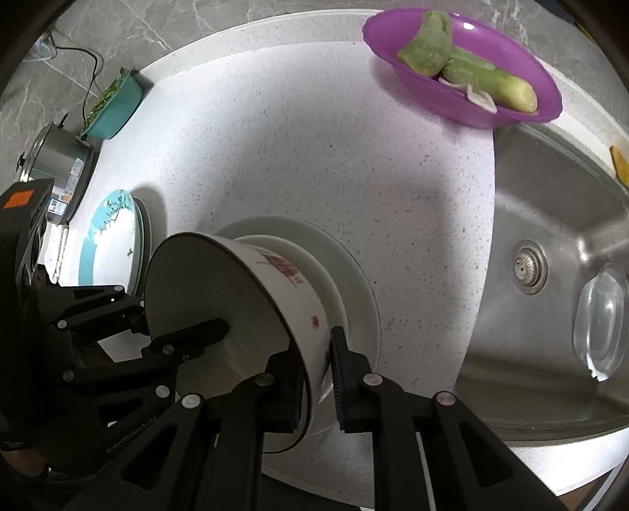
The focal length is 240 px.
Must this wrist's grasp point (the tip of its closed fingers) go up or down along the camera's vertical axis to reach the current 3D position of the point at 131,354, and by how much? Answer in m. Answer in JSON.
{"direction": "down", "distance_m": 0.080}

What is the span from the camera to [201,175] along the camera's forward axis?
24.5 centimetres

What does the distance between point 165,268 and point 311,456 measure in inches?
7.82

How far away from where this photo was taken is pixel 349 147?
0.20 m

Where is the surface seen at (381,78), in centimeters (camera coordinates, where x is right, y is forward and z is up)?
(7.8, 20.5, 22.0)

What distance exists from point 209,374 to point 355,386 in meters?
0.11

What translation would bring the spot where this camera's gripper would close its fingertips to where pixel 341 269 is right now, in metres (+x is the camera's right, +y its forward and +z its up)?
(0.014, 0.003, 0.037)

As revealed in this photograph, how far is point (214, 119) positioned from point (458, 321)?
1.167 ft

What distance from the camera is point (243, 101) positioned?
0.25 meters

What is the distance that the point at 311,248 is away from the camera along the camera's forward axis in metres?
0.14

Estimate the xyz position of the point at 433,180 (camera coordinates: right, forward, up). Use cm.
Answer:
(10.3, 18.0, 7.7)

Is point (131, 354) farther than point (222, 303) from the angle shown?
Yes

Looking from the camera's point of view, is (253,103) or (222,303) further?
(253,103)

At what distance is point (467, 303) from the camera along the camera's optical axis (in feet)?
0.53

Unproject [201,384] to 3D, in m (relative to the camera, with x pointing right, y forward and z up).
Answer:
(-0.075, 0.136, -0.076)

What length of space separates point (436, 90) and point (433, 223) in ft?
0.36

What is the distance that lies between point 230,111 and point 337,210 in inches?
8.23

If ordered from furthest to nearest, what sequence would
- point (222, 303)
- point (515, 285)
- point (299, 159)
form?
point (515, 285), point (299, 159), point (222, 303)

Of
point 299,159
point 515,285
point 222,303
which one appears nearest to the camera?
point 222,303

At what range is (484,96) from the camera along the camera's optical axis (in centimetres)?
10.1

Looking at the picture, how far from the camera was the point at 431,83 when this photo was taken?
118 millimetres

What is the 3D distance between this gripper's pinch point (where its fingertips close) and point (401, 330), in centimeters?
7.9

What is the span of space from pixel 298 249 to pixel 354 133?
5.70 inches

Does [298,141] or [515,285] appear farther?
[515,285]

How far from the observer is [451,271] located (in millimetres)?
168

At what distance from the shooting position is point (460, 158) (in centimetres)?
17.5

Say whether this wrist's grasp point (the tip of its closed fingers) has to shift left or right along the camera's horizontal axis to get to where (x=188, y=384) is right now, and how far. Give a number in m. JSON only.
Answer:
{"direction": "left", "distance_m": 0.085}
